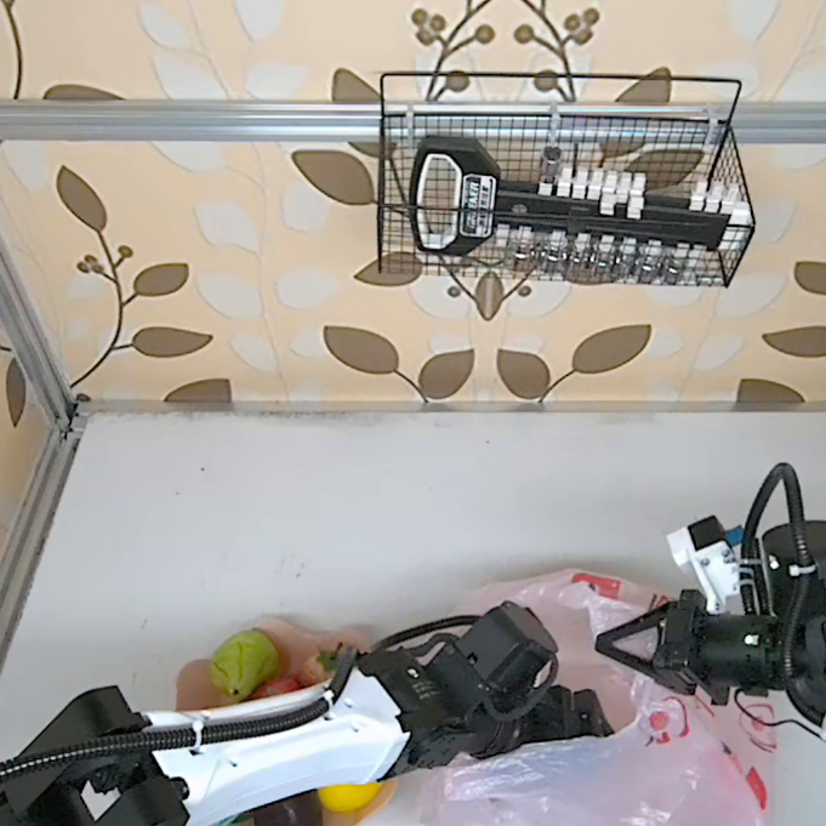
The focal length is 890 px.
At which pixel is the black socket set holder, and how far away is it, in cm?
(461, 203), 85.6 cm
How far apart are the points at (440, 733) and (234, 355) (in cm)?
73.0
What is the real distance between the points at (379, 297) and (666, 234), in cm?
39.0
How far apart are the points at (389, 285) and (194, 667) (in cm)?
51.5
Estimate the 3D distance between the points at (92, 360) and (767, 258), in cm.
88.3
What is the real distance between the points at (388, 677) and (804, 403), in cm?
88.4
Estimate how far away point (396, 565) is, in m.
1.071
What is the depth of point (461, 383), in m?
1.239
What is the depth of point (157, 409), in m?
1.242
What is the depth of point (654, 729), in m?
0.740
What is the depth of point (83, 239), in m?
1.061
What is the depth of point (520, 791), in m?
0.694
